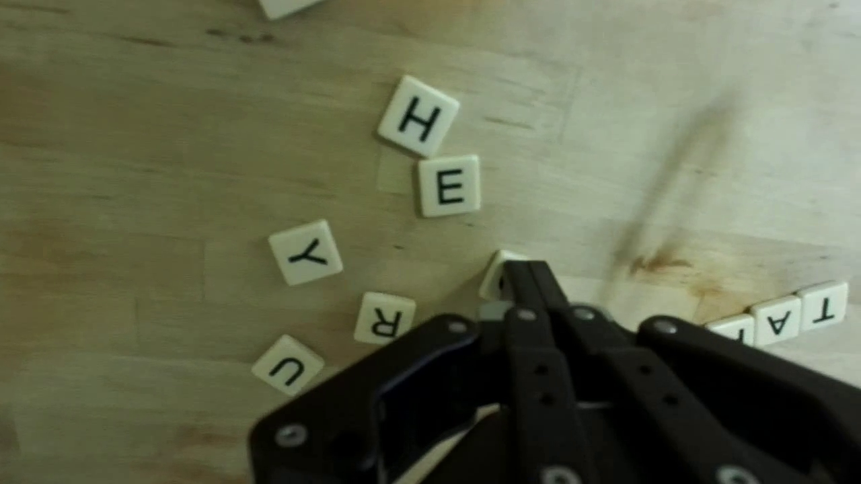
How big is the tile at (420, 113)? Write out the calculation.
Actual span ≈ 1.9 cm
Edges: (403, 147), (433, 88)
Apparent span = √((433 - 403)² + (147 - 88)²) = 66 px
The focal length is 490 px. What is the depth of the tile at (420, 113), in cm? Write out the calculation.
Distance = focal length · actual span / apparent span = 490 · 1.9 / 66 = 14.1 cm
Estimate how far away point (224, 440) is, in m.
0.191
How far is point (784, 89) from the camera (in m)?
0.160
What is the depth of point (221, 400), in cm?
18.3
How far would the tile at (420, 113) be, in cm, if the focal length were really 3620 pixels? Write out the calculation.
Distance = focal length · actual span / apparent span = 3620 · 1.9 / 66 = 104.2 cm
